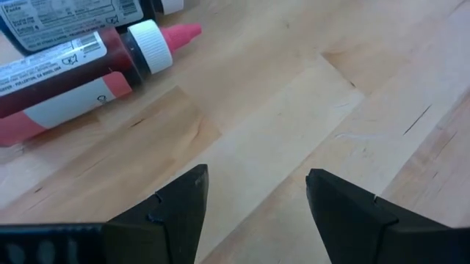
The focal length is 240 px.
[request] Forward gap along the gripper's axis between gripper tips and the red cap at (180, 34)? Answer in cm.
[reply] 5.2 cm
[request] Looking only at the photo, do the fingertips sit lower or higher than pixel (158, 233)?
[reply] higher
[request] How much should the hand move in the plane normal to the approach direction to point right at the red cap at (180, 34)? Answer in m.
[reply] left: 0.043 m and up: 0.063 m
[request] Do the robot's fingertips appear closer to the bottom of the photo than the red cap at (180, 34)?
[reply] yes
